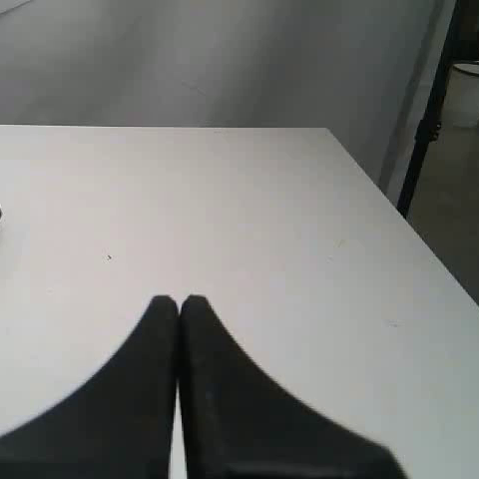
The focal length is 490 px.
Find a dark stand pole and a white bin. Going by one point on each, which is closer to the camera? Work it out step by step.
Dark stand pole: pixel (435, 108), depth ≈ 86.8 cm
White bin: pixel (472, 92), depth ≈ 276.2 cm
Comparison: 86.8 < 276.2
Closer to the camera: dark stand pole
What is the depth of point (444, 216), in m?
2.10
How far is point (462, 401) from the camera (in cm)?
31.6
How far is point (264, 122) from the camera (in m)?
0.92
